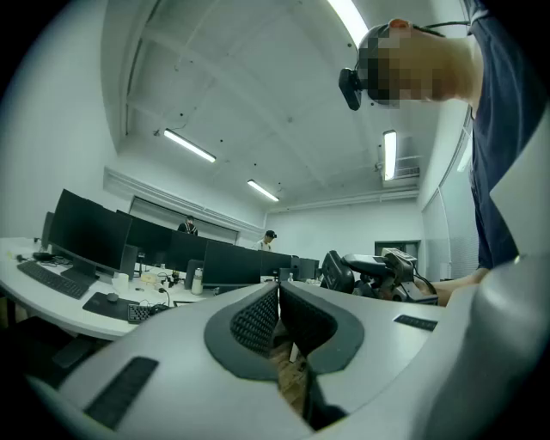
the spot at <268, 198> or the spot at <237, 136> farther away: the spot at <268, 198>
the spot at <326, 117> camera range: 1.88 m
the spot at <290, 114> camera distance: 1.95 m
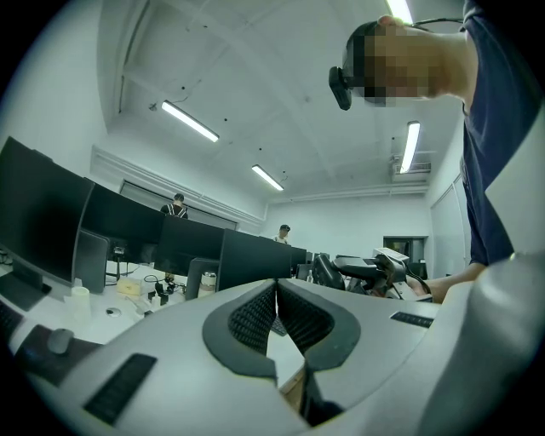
the spot at <382, 208> or the spot at <172, 124> farther away: the spot at <382, 208>
the spot at <375, 277> camera range: 0.18 m
the spot at <323, 276> camera distance: 0.21 m
